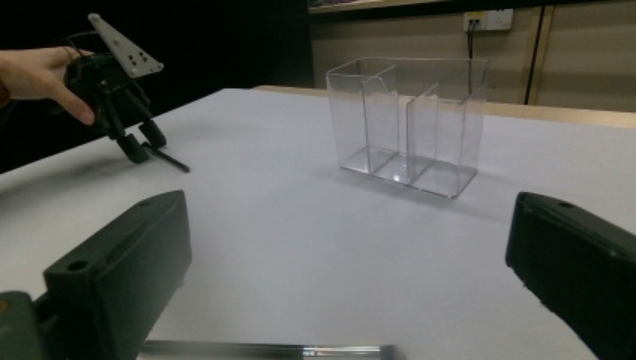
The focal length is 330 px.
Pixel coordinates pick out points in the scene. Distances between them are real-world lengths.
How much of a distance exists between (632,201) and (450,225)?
5.25 inches

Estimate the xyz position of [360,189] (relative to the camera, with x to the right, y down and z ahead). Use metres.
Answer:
(0.041, 0.010, 0.308)

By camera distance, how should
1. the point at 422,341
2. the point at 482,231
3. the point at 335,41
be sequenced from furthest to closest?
the point at 335,41
the point at 482,231
the point at 422,341

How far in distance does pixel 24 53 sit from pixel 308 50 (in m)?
1.19

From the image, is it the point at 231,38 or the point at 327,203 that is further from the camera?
the point at 231,38

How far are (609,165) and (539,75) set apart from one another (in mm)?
1217

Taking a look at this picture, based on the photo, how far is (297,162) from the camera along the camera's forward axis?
37.5 centimetres

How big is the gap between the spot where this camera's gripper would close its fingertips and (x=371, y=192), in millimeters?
194

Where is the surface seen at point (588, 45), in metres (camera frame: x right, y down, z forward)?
(0.947, -0.466, 1.130)

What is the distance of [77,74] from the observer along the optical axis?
373 millimetres

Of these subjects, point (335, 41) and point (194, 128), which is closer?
point (194, 128)

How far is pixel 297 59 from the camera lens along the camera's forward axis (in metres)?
1.39

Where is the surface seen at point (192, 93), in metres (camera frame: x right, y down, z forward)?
(-0.396, -0.271, 1.032)

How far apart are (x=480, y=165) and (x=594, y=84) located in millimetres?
1247

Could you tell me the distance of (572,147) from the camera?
31.3 cm

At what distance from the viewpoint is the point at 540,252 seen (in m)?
0.08

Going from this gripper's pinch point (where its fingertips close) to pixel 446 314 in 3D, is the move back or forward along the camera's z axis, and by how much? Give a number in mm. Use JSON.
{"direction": "forward", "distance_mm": 73}

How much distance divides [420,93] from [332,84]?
0.08 meters

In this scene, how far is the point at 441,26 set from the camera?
1366 mm

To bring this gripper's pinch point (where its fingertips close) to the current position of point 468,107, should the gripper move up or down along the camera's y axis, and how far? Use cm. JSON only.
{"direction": "up", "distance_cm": 5.9}

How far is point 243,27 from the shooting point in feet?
3.72

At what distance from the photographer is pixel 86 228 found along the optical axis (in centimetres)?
32.0

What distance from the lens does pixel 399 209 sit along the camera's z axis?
0.27 m

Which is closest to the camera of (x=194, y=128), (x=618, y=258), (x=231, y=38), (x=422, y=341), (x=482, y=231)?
(x=618, y=258)

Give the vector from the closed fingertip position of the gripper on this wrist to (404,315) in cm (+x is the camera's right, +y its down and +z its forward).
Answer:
(4.2, 7.3, 7.7)

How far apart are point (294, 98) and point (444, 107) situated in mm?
384

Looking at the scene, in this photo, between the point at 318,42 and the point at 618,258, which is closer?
the point at 618,258
